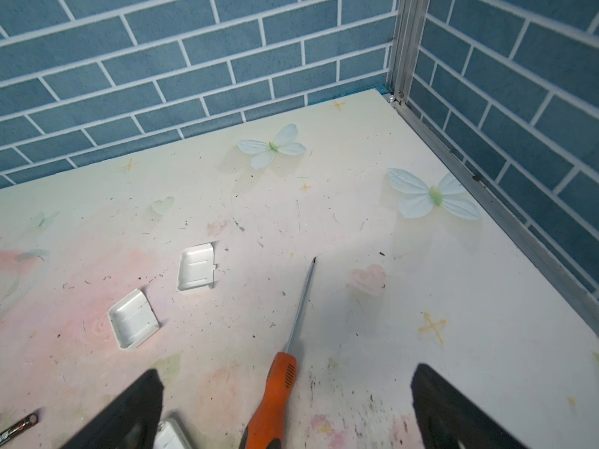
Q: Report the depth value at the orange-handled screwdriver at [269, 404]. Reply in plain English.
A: Looks like 0.181 m.
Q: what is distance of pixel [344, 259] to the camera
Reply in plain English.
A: About 0.282 m from the camera.
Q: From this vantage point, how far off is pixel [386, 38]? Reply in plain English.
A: 0.464 m or so.
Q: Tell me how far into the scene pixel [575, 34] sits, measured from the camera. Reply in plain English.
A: Its depth is about 0.249 m.
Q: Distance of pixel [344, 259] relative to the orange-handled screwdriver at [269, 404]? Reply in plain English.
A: Around 0.151 m, point to point.
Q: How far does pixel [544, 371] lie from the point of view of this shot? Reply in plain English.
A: The camera is 0.208 m from pixel [544, 371].
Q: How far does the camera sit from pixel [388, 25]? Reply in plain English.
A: It's 0.451 m away.
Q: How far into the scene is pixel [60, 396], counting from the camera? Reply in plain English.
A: I'd say 0.221 m.
